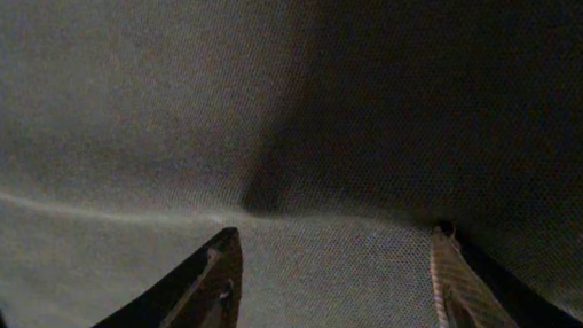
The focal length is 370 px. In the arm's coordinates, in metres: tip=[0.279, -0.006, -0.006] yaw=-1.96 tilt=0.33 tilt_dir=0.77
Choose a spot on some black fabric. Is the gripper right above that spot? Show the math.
Black fabric: pixel (316, 64)
Going straight down, the gripper lands at: (346, 236)
Offset right in the image: about -0.009 m
Offset up in the image: about 0.047 m
Image right, in the arm's axes = (cos(yaw), sin(yaw)) = (cos(-1.96), sin(-1.96)) = (-0.379, -0.925)
Image up, in the arm's axes = (-sin(yaw), cos(yaw)) = (0.925, -0.379)
Move = offset right * image right + offset up * image up = -0.009 * (-0.379, -0.925) + 0.047 * (0.925, -0.379) = (0.047, -0.009) m
Goal = tip + move = (0.279, -0.006) + (0.047, -0.009) = (0.326, -0.015) m
Distance to move = sqrt(0.047^2 + (-0.009)^2) = 0.048 m
Lined up (within 0.02 m)? 0.048 >= 0.02, so no
